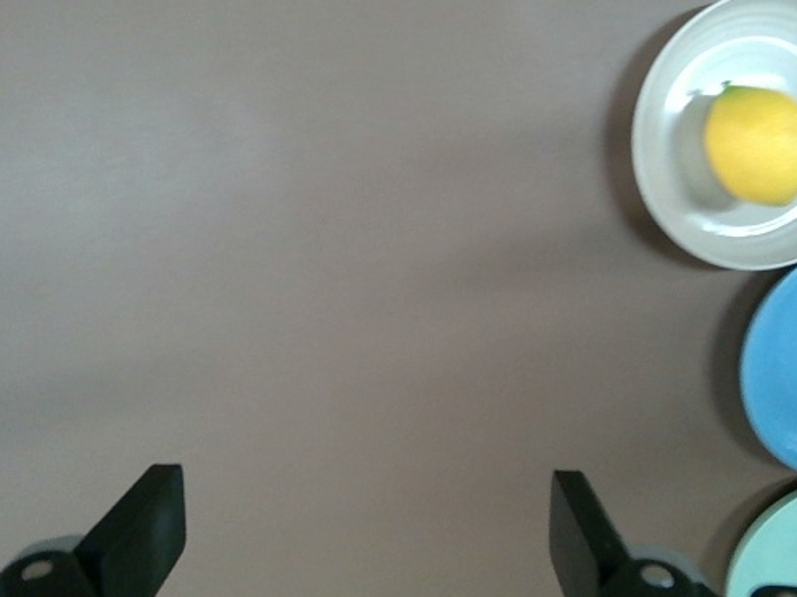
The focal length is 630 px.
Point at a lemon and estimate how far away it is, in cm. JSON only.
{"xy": [762, 140], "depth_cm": 40.6}
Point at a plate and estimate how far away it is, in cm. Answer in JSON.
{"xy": [794, 41], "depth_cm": 44.4}
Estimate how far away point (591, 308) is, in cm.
48.0
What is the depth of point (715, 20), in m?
0.431
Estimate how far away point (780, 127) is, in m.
0.402
